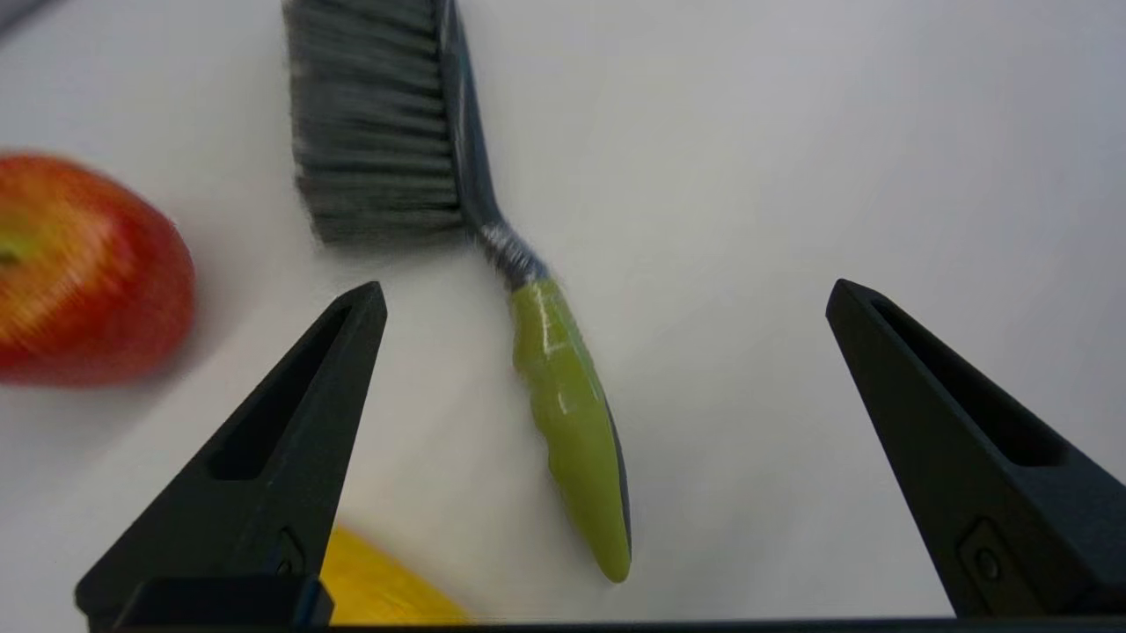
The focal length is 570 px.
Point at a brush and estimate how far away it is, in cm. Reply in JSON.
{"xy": [389, 134], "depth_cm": 23.1}
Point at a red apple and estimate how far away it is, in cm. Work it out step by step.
Pixel: (95, 260)
Endpoints: (97, 174), (97, 384)
Size in the image = 384 - 174 = 210 px
True size ~ 7.2 cm
Depth = focal length * true size / size in the image = 570 * 7.2 / 210 = 19.5 cm
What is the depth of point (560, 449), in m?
0.211
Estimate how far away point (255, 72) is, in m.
0.271
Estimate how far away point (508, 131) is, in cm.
27.1
